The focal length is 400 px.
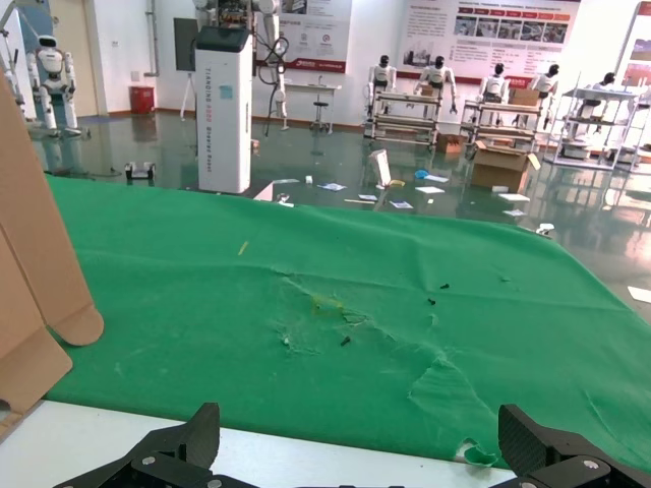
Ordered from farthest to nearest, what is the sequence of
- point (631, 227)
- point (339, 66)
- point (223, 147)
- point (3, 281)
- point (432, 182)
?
point (339, 66) > point (432, 182) > point (631, 227) > point (223, 147) > point (3, 281)

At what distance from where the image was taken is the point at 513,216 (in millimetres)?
3333

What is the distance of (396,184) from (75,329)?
3.899 meters

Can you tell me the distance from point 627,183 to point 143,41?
6944 mm

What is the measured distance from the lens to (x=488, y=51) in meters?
5.267

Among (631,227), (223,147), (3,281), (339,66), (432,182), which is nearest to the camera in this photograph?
(3,281)

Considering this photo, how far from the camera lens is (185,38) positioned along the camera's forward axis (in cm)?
641.1

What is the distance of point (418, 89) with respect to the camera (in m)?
5.730

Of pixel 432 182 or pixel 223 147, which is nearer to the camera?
pixel 223 147

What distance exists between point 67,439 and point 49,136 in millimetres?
5664

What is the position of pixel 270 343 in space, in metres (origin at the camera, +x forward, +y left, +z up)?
(0.426, 0.061, -0.103)

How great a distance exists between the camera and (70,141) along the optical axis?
4.638 metres

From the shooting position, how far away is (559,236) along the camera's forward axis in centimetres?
297.8

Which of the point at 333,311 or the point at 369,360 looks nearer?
the point at 369,360

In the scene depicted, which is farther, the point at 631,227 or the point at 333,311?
the point at 631,227

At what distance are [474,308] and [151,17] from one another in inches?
288.24

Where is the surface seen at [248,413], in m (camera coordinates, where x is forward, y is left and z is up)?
(0.329, 0.066, -0.139)

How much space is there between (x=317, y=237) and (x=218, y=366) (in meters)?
0.353

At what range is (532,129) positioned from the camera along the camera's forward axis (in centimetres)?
515.5

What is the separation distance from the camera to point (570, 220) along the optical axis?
10.874ft

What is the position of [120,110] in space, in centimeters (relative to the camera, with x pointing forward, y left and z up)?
(620.3, 325.2, 213.9)

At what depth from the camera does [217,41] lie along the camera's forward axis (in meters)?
2.259

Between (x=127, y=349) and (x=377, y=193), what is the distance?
348.3cm
